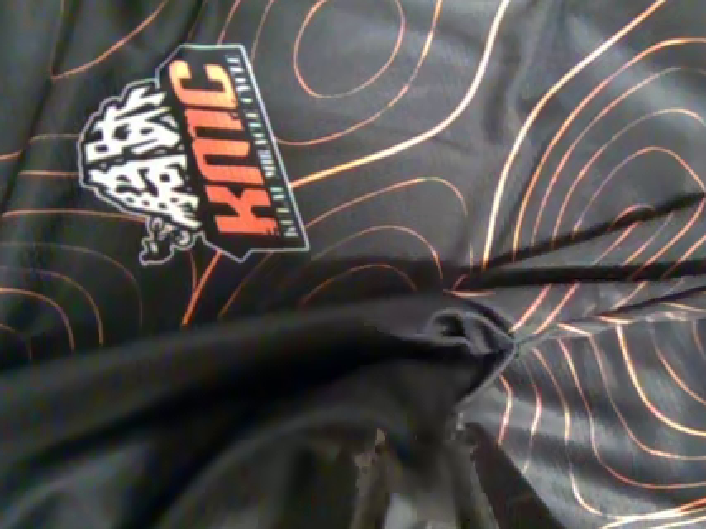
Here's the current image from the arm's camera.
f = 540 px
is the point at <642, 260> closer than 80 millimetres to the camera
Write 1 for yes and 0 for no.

0

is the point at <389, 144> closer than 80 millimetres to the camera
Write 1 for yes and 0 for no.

0

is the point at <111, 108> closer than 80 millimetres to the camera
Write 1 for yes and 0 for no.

0

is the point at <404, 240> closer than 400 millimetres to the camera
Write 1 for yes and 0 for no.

1

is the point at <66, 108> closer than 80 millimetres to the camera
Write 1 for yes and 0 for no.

0

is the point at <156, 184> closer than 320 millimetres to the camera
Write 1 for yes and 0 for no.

1

